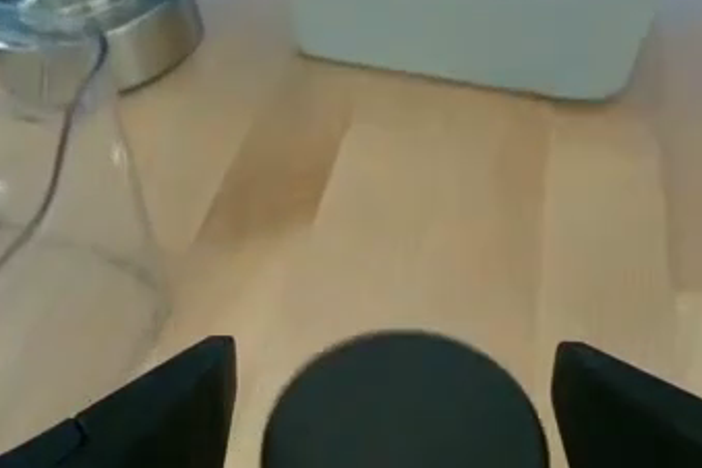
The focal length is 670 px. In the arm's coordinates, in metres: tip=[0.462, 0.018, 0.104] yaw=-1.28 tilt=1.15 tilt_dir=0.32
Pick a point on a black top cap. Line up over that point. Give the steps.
Black top cap: at (406, 462)
Spot straight below the gripper: (392, 396)
Error right in the image ≈ 0.001 m
Error up in the image ≈ -0.012 m
Image right, in the arm's axes = (cos(yaw), sin(yaw)) = (cos(-1.28), sin(-1.28)) = (0.287, -0.958)
Image up, in the arm's axes = (-sin(yaw), cos(yaw)) = (0.958, 0.287)
Move = error right * image right + error up * image up = 0.001 * (0.287, -0.958) + (-0.012) * (0.958, 0.287) = (-0.011, -0.004) m
Target = tip + move = (0.462, 0.018) + (-0.011, -0.004) = (0.451, 0.014) m
Length of the move = sqrt((-0.011)^2 + (-0.004)^2) = 0.012 m
Lined up to begin with (within 0.02 m)? 0.012 < 0.02, so yes
